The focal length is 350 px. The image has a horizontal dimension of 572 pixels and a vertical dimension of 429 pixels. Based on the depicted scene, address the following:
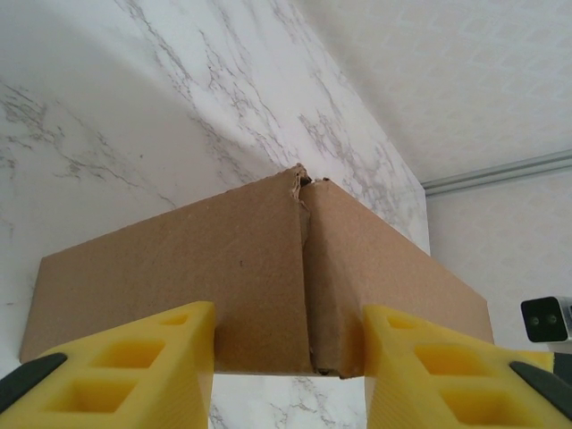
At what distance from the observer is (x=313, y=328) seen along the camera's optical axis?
0.085 metres

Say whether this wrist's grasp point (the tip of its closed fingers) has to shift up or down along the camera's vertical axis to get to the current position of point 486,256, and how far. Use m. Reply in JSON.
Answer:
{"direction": "down", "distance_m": 0.069}

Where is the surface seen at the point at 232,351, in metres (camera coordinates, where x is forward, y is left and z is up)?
(0.091, 0.014, -0.036)

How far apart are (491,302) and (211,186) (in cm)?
72.7

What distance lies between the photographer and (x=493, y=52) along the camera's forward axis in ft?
1.776

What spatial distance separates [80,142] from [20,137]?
30 millimetres

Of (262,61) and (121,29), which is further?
(262,61)

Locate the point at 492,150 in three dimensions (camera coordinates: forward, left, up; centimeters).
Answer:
(77.8, -46.7, 14.0)

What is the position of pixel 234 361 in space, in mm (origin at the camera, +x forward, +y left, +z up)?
(90, 13, -38)

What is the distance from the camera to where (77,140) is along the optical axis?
0.200m

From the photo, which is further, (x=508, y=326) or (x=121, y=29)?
(x=508, y=326)

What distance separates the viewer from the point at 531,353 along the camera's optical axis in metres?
0.274

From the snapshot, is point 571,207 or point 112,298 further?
point 571,207

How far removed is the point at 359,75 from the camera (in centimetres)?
61.0

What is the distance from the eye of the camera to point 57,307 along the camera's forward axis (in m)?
0.152

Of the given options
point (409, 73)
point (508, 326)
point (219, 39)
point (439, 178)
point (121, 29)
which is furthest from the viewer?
point (439, 178)

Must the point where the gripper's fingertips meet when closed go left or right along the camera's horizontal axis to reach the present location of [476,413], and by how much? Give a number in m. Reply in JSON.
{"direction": "right", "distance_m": 0.032}

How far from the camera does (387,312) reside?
84mm

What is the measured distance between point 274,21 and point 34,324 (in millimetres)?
393

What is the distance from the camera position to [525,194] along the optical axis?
798 mm

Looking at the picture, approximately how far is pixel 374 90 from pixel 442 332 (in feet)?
2.078

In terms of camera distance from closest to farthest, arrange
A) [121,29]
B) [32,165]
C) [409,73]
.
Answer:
[32,165], [121,29], [409,73]

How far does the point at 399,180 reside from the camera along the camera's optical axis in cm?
71.7

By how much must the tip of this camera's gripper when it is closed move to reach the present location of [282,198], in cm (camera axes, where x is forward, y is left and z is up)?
(0.0, 0.1, 3.4)

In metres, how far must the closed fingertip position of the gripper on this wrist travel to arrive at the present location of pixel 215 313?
0.021

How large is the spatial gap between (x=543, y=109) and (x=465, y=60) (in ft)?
0.707

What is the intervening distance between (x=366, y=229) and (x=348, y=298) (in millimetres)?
30
